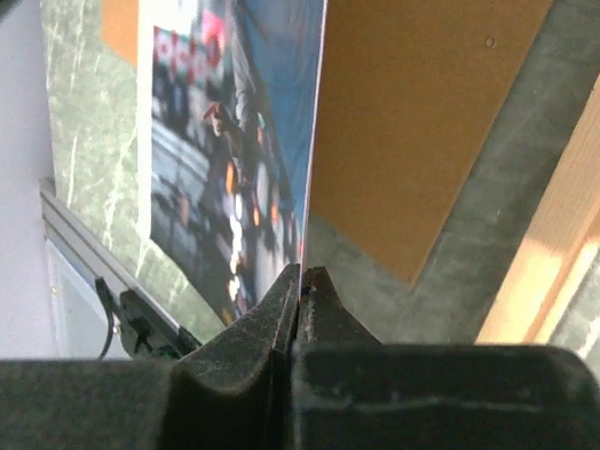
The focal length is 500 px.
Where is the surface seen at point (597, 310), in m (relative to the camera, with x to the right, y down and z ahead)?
(0.106, 0.031, 0.172)

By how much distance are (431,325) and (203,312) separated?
0.670 ft

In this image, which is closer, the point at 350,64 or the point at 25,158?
the point at 350,64

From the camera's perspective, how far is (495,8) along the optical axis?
0.167m

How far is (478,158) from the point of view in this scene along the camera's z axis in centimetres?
18.9

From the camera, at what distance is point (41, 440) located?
31 millimetres

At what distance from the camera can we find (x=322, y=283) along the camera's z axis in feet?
0.406

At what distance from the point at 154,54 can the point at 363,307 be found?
0.680ft

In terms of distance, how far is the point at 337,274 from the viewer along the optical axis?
0.263 m

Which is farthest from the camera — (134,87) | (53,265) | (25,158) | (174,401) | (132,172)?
(53,265)

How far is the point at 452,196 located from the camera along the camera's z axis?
19.9cm

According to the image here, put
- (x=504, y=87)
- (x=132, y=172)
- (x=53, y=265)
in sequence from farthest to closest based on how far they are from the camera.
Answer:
1. (x=53, y=265)
2. (x=132, y=172)
3. (x=504, y=87)

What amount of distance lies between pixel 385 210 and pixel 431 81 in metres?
0.060

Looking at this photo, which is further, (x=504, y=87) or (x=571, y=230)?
(x=504, y=87)

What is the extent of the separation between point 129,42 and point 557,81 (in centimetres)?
29.2

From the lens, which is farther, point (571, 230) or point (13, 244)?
point (13, 244)

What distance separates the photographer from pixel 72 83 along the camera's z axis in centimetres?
44.7

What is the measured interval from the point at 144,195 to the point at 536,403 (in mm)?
389

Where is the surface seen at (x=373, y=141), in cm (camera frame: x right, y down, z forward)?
(3.3, -3.7, 22.0)

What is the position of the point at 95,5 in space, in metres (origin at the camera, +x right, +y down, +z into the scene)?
(-0.155, -0.167, 0.381)

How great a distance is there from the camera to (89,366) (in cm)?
3.4

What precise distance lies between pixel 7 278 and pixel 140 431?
25.61 inches

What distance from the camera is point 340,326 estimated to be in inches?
3.68
